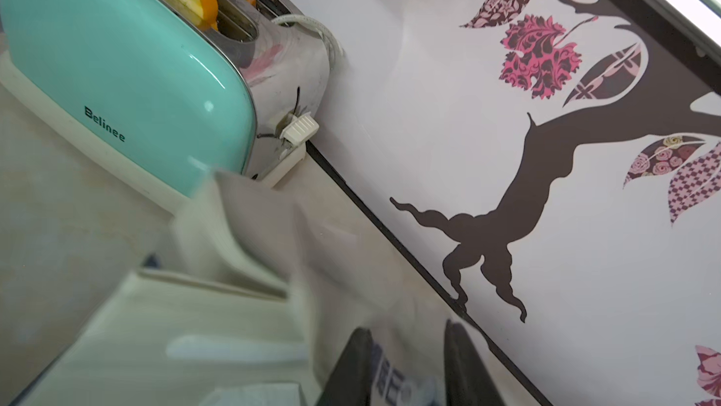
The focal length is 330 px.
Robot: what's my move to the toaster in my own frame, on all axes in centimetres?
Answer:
19.5 left, 0.3 up, 20.1 forward
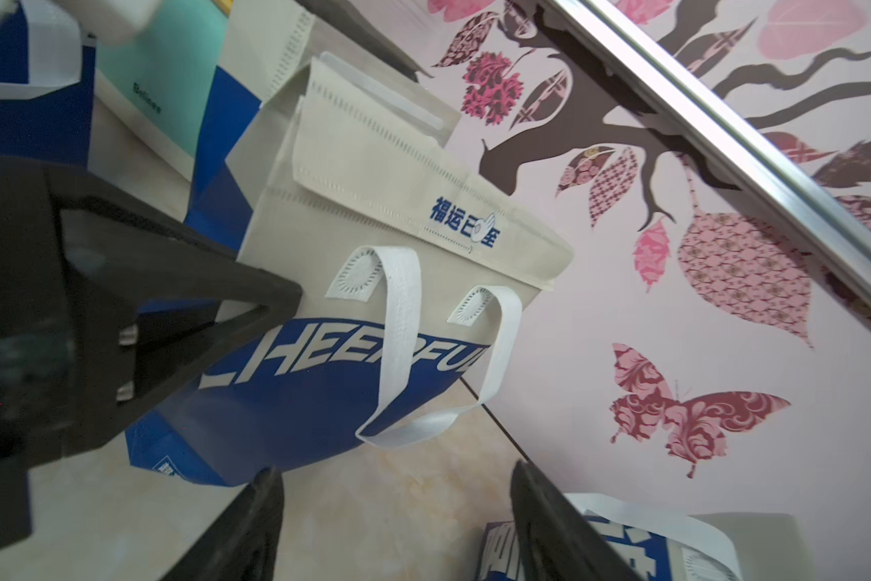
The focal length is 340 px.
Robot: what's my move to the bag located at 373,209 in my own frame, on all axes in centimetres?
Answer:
1.1 left, 5.2 up, 7.9 forward
